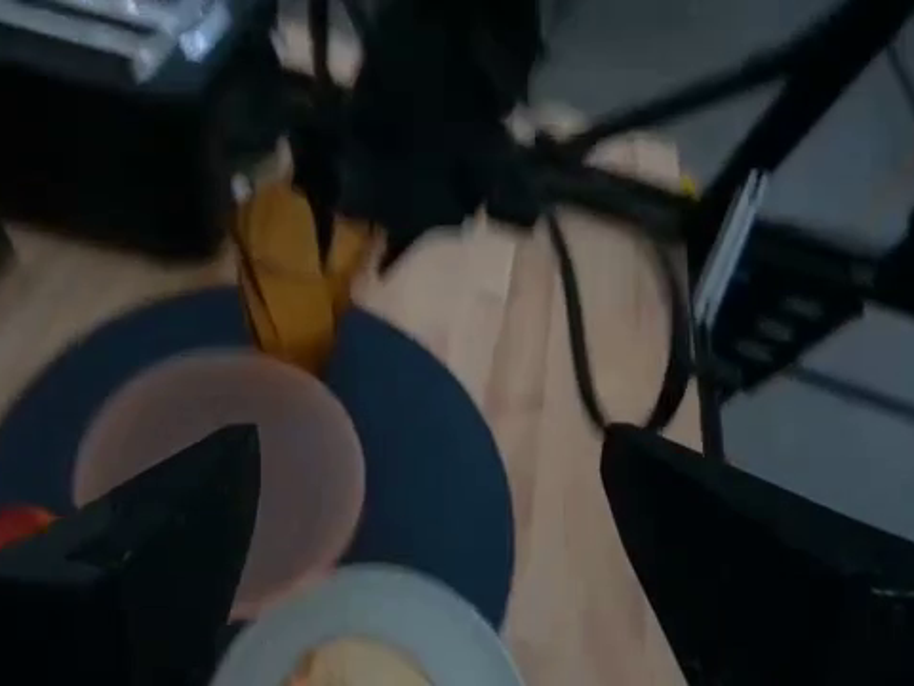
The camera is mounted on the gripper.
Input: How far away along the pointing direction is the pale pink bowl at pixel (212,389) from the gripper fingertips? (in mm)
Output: It's 313 mm.
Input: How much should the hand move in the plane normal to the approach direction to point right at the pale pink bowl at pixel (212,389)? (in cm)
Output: In the end effector's frame, pointing the fingers straight at the pale pink bowl at pixel (212,389) calls for a shift of 13.8 cm left and 12.5 cm down.
